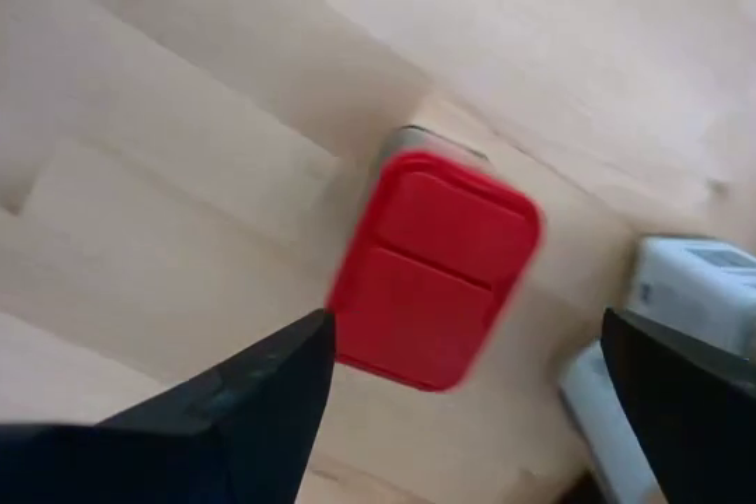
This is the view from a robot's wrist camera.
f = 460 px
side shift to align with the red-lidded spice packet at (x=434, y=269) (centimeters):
1 to the left
